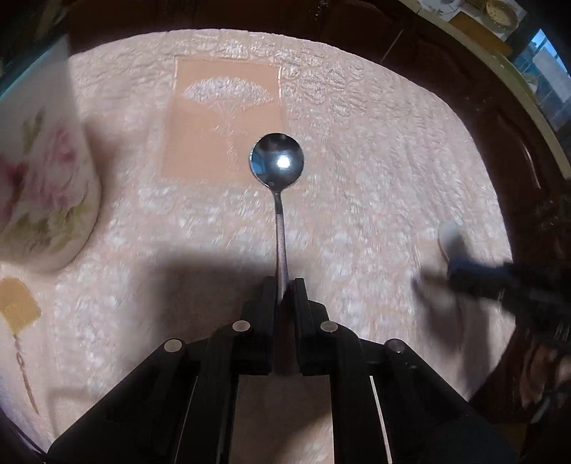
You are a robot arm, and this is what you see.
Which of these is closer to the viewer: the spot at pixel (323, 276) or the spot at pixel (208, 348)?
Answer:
The closer one is the spot at pixel (208, 348).
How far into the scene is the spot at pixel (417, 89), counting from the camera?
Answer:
About 23.6 centimeters from the camera.
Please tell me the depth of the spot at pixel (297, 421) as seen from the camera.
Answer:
About 9.4 centimeters.
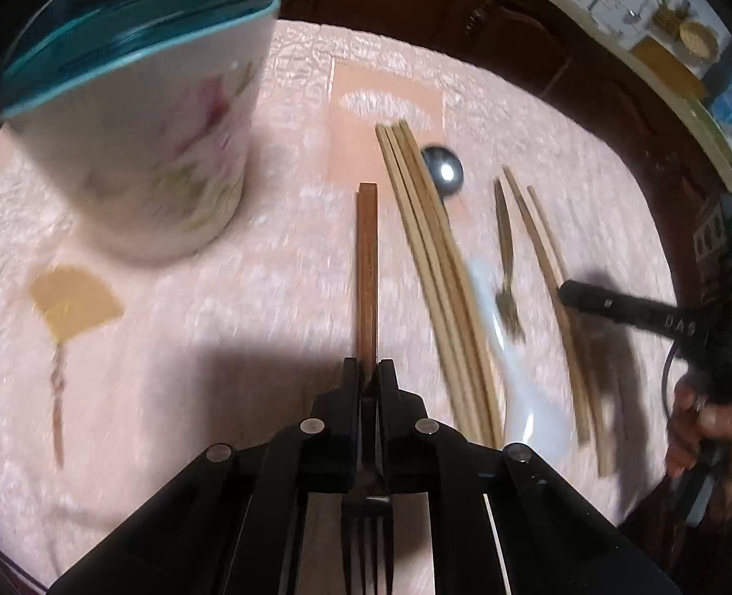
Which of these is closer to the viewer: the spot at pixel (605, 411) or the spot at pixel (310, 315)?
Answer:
The closer one is the spot at pixel (310, 315).
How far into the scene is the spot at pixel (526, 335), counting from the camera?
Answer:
About 17.1 centimeters from the camera.
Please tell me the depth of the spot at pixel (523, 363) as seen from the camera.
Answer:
About 16.2 centimeters.
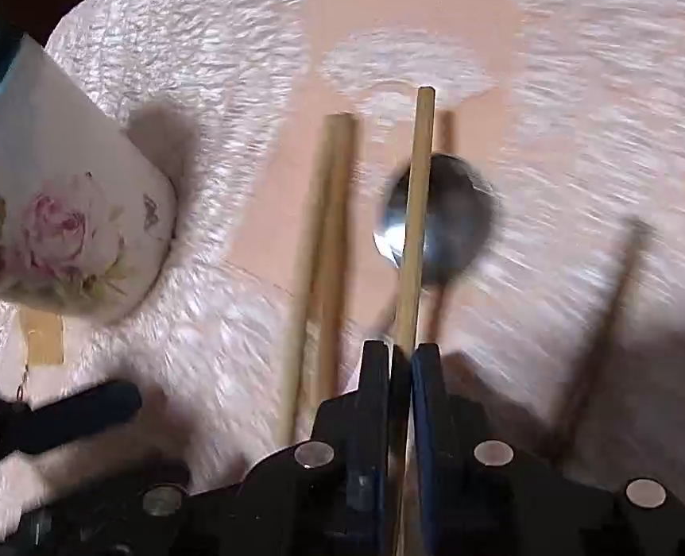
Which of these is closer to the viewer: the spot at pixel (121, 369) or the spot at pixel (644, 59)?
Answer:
The closer one is the spot at pixel (644, 59).
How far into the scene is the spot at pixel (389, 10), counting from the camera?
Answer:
About 16.7 centimeters from the camera.
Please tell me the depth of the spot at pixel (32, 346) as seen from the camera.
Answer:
About 25.9 centimeters.
